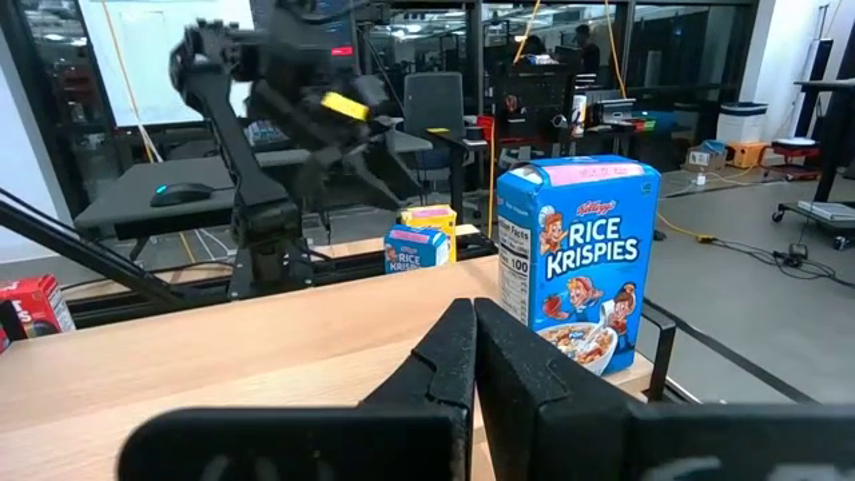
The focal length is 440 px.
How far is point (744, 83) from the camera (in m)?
4.530
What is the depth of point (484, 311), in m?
0.095
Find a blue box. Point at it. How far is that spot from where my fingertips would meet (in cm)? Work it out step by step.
Where the fingertips would meet: at (477, 314), depth ≈ 10.9 cm
Blue box: at (577, 201), depth ≈ 21.2 cm
Forward = object depth − fingertip depth = 21.2 − 10.9 = 10.3 cm
Right of the fingertips ≈ 5.9 cm
Down from the fingertips ≈ -3.8 cm
Distance = √(forward² + right² + down²) = √(10.3² + 5.9² + (-3.8)²) = 12.5 cm
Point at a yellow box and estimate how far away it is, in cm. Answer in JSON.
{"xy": [432, 215], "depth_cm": 63.1}
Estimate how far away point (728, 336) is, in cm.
199.6
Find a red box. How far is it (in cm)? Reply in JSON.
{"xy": [34, 293], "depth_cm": 46.6}
